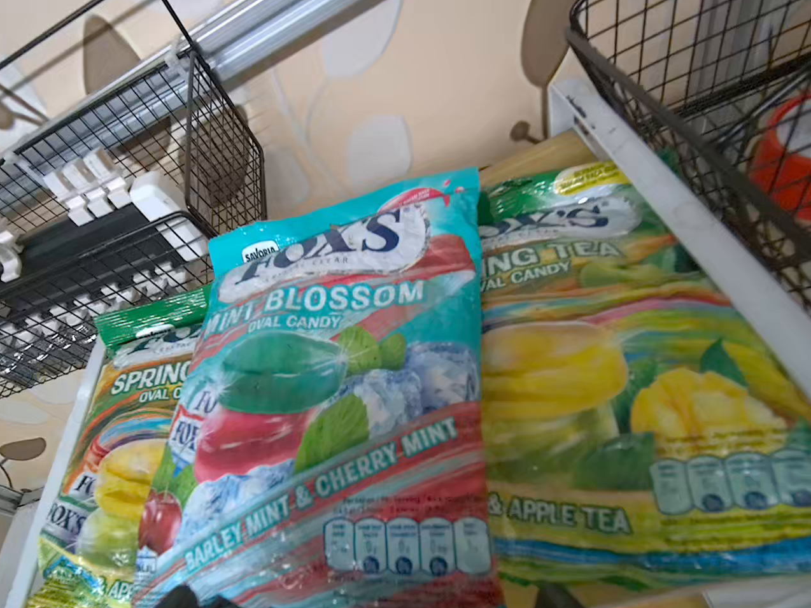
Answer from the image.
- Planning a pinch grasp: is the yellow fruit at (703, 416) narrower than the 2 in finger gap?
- yes
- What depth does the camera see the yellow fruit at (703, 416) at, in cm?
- approx. 10.6 cm
